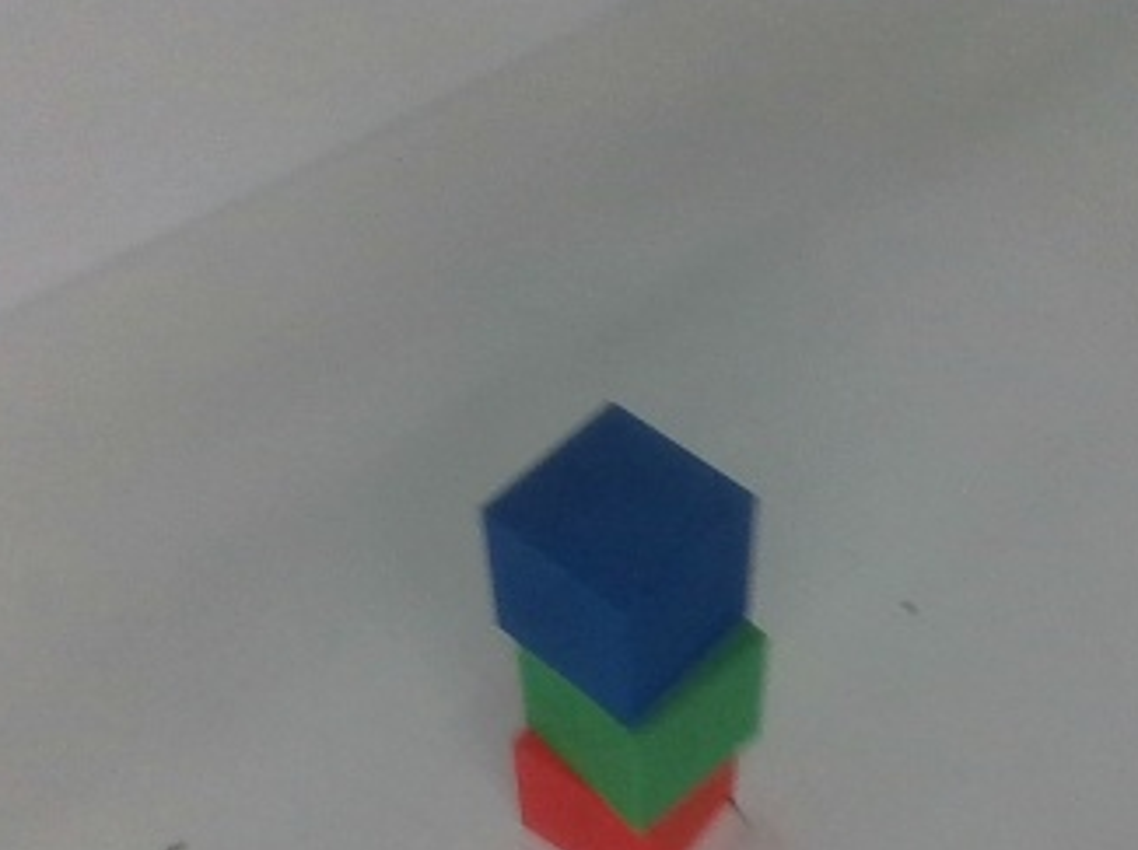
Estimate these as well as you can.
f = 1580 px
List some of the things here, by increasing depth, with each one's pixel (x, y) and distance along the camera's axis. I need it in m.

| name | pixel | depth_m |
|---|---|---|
| blue cube | [621, 561] | 0.389 |
| green cube | [646, 771] | 0.432 |

